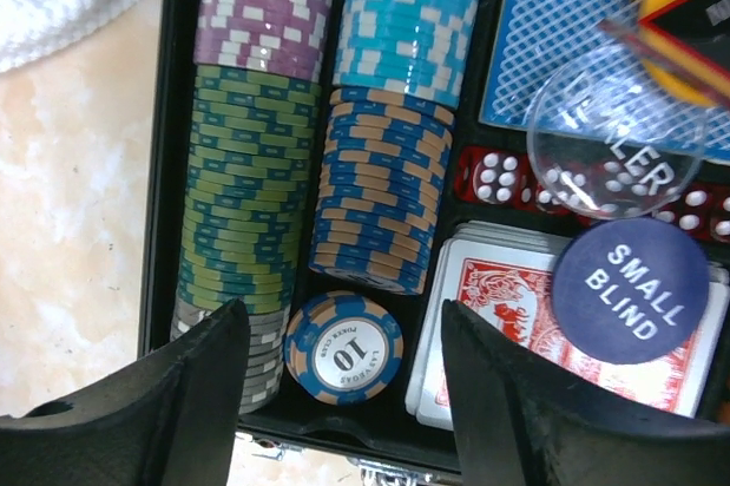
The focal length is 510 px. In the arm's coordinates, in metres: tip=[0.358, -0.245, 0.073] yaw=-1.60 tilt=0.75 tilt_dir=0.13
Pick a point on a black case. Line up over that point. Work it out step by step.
Black case: at (368, 431)
Spot straight below the gripper: (355, 294)
Gap right in the picture ≈ 0.006 m
Gap up in the picture ≈ -0.047 m
Picture right, in the arm's axes = (cos(yaw), sin(yaw)) = (cos(-1.60), sin(-1.60)) = (-0.029, -1.000)
Picture up, in the arm's axes = (-sin(yaw), cos(yaw)) = (1.000, -0.029)
Move = gap right * picture right + gap up * picture up = 0.006 * (-0.029, -1.000) + (-0.047) * (1.000, -0.029) = (-0.047, -0.005) m
New position = tip + move = (0.358, -0.245) + (-0.047, -0.005) = (0.311, -0.250) m
Length of the move = sqrt((-0.047)^2 + (-0.005)^2) = 0.047 m
Lined up before the move (within 0.02 m)? 0.047 >= 0.02, so no
